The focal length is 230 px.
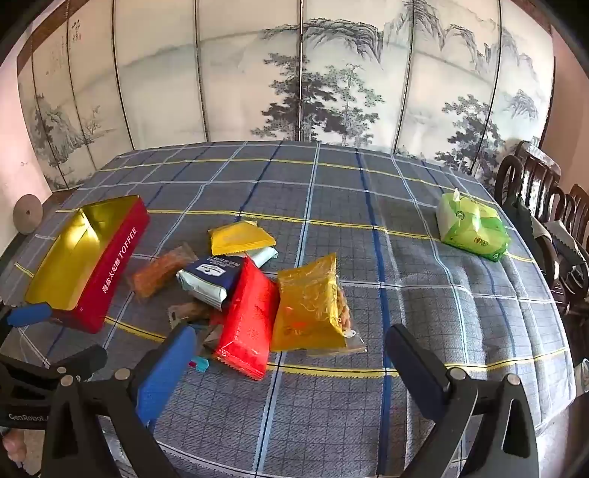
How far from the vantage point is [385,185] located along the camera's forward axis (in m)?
0.447

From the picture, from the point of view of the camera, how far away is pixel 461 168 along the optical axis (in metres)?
1.003

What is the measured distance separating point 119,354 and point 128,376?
197mm

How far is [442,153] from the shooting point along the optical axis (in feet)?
3.249

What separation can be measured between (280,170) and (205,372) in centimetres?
40.4

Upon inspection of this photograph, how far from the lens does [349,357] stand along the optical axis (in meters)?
0.197

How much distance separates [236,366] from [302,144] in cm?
58.1

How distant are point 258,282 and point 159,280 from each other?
131 mm

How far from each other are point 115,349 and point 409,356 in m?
0.280

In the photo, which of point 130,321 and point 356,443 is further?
point 130,321

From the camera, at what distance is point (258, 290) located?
208 millimetres

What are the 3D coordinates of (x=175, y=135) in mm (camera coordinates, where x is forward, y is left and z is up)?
(1055, 645, 580)

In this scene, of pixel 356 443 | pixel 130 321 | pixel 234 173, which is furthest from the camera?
pixel 234 173

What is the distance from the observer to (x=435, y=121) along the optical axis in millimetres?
888

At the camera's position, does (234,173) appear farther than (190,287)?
Yes

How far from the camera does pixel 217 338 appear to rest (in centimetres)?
17.3

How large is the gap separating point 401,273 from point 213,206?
312mm

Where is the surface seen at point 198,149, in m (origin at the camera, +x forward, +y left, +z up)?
(0.594, 0.273, 0.263)

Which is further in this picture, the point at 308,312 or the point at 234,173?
the point at 234,173

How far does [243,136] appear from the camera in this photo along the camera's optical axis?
1063mm

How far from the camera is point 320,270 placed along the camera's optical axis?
0.747 ft

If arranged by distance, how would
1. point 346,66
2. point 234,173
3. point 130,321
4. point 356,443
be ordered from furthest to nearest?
point 346,66 > point 234,173 > point 130,321 > point 356,443

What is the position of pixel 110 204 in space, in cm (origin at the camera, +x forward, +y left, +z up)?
(32.6, 33.9, 7.2)
